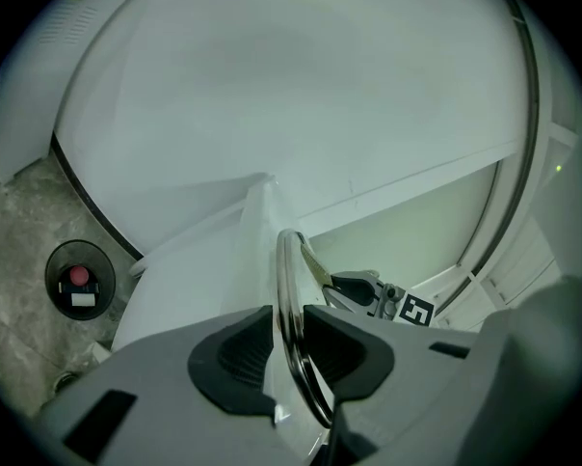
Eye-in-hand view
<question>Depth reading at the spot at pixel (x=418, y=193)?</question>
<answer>Close to 439 mm.</answer>
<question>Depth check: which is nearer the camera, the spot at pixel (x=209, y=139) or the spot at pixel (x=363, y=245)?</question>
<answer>The spot at pixel (x=209, y=139) is in front.</answer>
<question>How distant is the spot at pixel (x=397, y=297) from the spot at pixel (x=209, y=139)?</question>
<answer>Straight line: 526 mm.</answer>
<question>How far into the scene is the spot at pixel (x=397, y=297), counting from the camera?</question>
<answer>Roughly 207 mm.</answer>
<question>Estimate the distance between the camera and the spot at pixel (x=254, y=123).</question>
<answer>About 291 mm.</answer>
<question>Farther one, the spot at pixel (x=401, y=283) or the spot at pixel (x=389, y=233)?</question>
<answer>I think the spot at pixel (x=401, y=283).</answer>
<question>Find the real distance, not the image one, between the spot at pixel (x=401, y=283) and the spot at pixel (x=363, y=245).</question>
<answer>Estimated: 944 mm.</answer>
